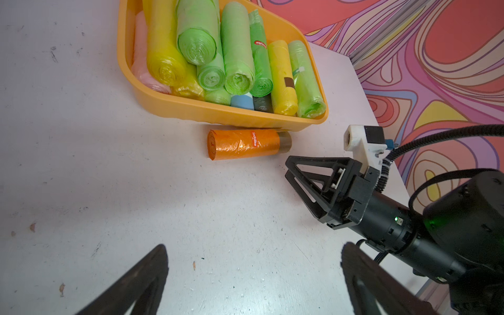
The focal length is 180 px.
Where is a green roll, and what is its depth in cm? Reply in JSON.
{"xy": [310, 103], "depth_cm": 31.6}
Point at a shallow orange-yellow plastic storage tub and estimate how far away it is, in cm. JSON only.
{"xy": [165, 105], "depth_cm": 22.0}
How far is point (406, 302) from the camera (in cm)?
5.8
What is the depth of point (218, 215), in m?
0.26
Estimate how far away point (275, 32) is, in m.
0.41
